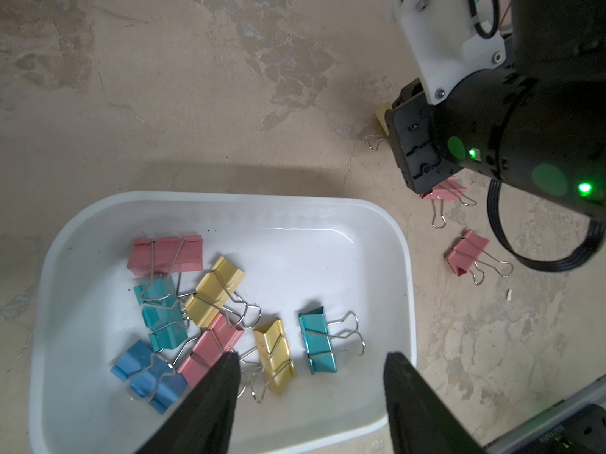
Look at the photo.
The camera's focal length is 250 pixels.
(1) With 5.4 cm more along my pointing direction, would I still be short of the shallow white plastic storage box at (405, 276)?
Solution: yes
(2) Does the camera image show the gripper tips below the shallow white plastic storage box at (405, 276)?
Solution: yes
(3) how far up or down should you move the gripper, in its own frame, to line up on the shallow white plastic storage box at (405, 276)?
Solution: down 4.6 cm
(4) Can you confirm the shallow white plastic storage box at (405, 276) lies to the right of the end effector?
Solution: yes
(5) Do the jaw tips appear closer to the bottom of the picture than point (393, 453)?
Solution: no
